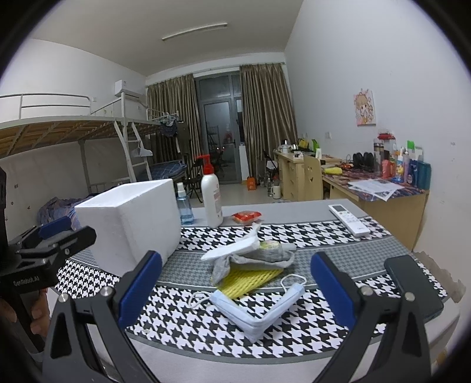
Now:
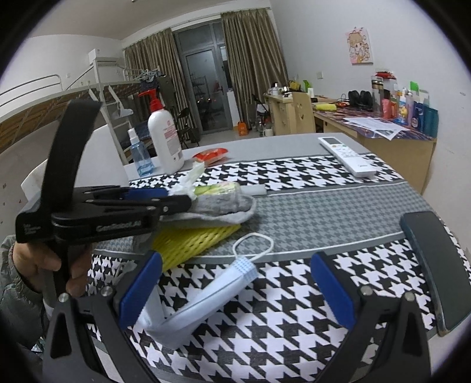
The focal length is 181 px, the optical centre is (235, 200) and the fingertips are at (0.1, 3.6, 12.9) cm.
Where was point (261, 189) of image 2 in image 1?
[292, 246]
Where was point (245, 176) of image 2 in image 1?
[277, 236]
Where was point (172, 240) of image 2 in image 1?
[240, 277]
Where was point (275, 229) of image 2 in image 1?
[305, 271]
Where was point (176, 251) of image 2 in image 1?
[246, 284]
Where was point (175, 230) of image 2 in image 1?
[243, 270]
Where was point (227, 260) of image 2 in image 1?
[278, 290]
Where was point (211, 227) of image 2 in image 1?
[267, 269]
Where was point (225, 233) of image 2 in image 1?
[275, 274]
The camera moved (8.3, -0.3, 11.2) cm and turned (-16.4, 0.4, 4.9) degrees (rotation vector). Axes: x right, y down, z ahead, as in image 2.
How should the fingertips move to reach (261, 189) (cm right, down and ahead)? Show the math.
Same point in image 1: (292, 246)
Lens distortion: too large to triangulate
Depth ≈ 25.7 cm
Right of the camera = (x - centre x) * depth / focal length = (261 - 235) * 25.7 / 181 = 3.7 cm
Down from the camera = (y - centre y) * depth / focal length = (189 - 200) * 25.7 / 181 = -1.6 cm
From the fingertips = (right, down, depth) - fingertips = (3.7, -1.6, 25.7) - (0.1, 3.6, 12.9) = (3.6, -5.2, 12.8) cm
Between the fingers? no
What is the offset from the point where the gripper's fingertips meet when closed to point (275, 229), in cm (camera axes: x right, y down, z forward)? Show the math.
Same point in image 1: (305, 271)
Lens distortion: too large to triangulate
Depth ≈ 20.3 cm
Right of the camera = (x - centre x) * depth / focal length = (275 - 235) * 20.3 / 181 = 4.5 cm
Down from the camera = (y - centre y) * depth / focal length = (229 - 200) * 20.3 / 181 = 3.3 cm
From the fingertips = (right, down, depth) - fingertips = (4.5, 3.3, 20.3) - (0.1, 3.6, 12.9) = (4.4, -0.3, 7.4) cm
Between the fingers? no
